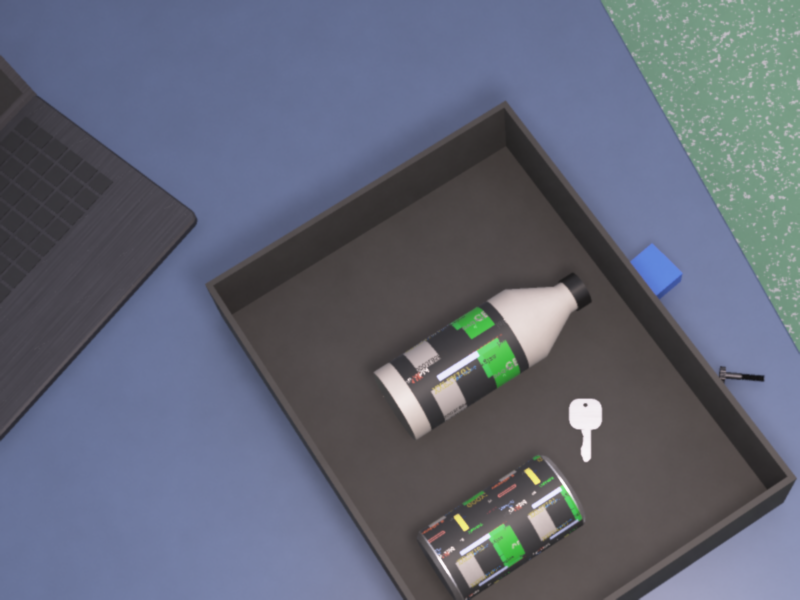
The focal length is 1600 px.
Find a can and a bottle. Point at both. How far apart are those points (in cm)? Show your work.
Can: pixel (501, 528), depth ~ 124.1 cm
Bottle: pixel (477, 353), depth ~ 129.6 cm
Offset in the image plane ~ 13.4 cm
Depth offset = 129.6 - 124.1 = 5.5 cm
Total distance = sqrt(offset in the image plane**2 + depth offset**2) = sqrt(13.4**2 + 5.5**2) = 14.5 cm
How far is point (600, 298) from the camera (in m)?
1.374
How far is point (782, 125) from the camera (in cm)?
235.8
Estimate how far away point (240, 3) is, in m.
1.516
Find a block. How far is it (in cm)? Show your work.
Position in the image: (657, 270)
Opposite edges: (641, 252), (672, 288)
Apparent size = sqrt((672 - 641)**2 + (288 - 252)**2) = 48 px
Real size ~ 4.1 cm
Distance from the camera = focal length * real size / apparent size = 1600 * 4.1 / 48 = 136.7 cm
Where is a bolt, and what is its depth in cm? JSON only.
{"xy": [738, 376], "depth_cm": 133.1}
